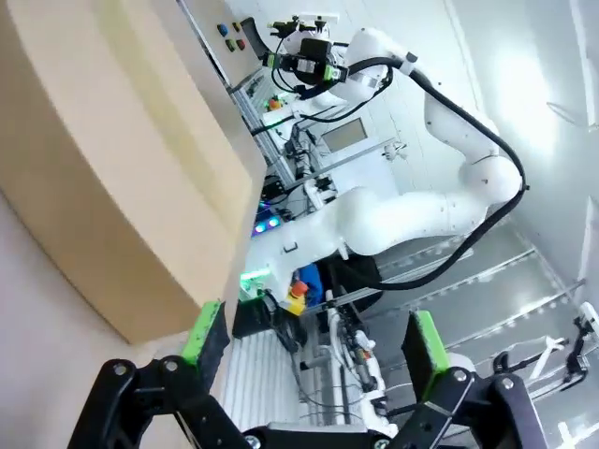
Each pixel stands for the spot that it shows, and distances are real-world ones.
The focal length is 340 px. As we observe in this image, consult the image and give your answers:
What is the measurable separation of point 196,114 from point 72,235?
0.685ft

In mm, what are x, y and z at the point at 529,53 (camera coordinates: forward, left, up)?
(1787, -1625, 1248)

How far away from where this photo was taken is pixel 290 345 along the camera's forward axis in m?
0.923

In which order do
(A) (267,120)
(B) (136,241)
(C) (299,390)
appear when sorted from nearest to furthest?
(B) (136,241) < (C) (299,390) < (A) (267,120)

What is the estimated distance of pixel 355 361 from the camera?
3.700 ft

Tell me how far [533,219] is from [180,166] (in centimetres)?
368.8

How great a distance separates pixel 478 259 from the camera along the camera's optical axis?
339.9cm

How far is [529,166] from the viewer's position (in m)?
2.622

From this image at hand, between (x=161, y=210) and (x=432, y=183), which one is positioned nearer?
(x=161, y=210)

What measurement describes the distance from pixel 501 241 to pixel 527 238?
0.326m

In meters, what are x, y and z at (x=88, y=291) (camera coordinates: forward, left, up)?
(0.244, 0.178, -0.052)

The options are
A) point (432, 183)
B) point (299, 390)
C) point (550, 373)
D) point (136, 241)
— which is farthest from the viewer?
point (432, 183)

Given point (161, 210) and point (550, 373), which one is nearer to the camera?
point (161, 210)

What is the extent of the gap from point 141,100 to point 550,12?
7.531 ft

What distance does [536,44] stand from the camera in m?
1.643

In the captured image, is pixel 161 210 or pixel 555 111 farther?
pixel 555 111

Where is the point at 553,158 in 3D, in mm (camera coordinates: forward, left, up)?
(2154, -2035, 570)

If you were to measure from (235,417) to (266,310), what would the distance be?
0.249 metres

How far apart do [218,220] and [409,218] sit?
1.619 feet

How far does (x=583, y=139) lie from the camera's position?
65.74 inches

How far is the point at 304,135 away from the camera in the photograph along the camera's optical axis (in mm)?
2578

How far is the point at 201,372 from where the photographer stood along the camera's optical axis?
10.8 cm

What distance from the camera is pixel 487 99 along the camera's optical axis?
2.788 metres
